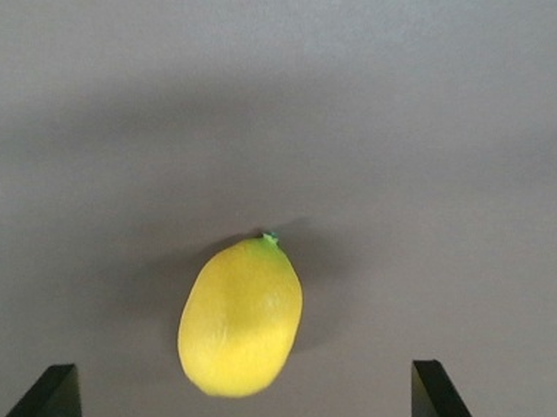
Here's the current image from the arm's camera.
- How far do I shift left or right to line up with the lemon at pixel 240,321, in centimetres? Count left as positive.
= 1.0
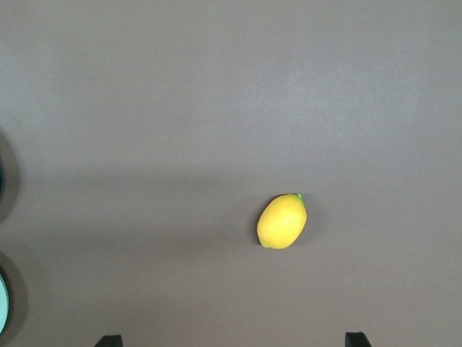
- How far do I shift left or right to line up with the lemon at pixel 284,216, in centimetres? Count left as positive.
= -4.9
